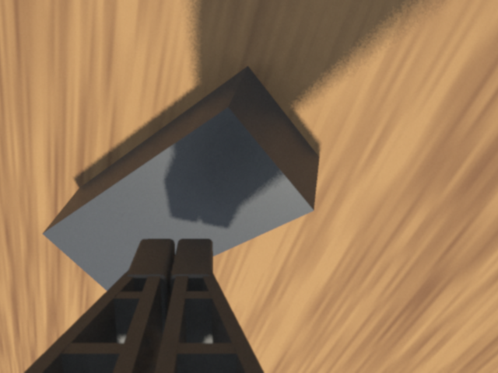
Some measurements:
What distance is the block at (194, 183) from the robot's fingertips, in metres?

0.024

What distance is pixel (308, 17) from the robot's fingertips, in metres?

0.072

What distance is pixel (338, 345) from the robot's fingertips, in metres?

0.108

